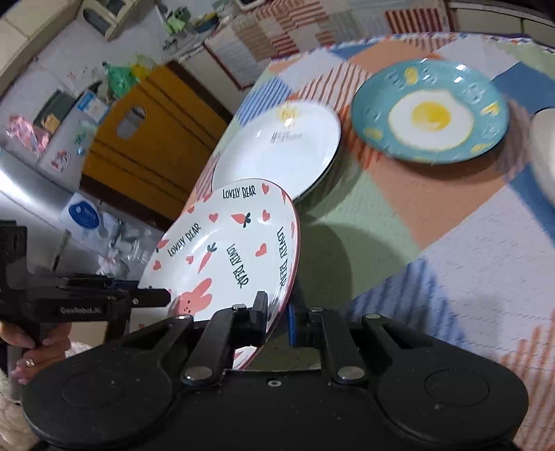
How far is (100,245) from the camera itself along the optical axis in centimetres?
135.6

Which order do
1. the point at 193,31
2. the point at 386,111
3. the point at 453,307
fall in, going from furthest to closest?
the point at 193,31
the point at 386,111
the point at 453,307

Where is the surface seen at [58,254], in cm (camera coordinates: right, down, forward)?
(-131.7, 8.8, 117.7)

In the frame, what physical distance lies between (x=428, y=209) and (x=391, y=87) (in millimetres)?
194

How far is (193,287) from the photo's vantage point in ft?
0.71

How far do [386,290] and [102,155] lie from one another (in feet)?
2.05

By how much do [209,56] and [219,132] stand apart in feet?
3.71

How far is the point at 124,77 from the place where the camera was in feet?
5.49

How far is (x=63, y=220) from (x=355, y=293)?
1.64m

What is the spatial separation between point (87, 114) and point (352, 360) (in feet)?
4.52

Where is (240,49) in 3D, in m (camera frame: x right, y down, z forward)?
(-0.197, -1.124, 1.217)

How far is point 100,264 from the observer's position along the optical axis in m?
1.39

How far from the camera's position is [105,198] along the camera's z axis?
1.641 ft

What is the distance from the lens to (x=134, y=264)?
1252 mm

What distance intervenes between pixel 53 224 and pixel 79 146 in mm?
601

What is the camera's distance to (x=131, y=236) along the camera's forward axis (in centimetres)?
128.9

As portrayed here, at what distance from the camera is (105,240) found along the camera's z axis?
1370mm

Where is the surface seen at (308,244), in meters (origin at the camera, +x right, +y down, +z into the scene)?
(0.038, 0.005, 0.284)

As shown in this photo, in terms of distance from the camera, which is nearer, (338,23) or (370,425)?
(370,425)

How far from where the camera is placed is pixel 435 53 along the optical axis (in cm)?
28.4

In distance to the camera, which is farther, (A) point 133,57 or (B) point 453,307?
(A) point 133,57

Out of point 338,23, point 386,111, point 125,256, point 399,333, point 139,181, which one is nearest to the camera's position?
point 399,333

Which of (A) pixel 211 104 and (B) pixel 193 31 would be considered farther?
(B) pixel 193 31
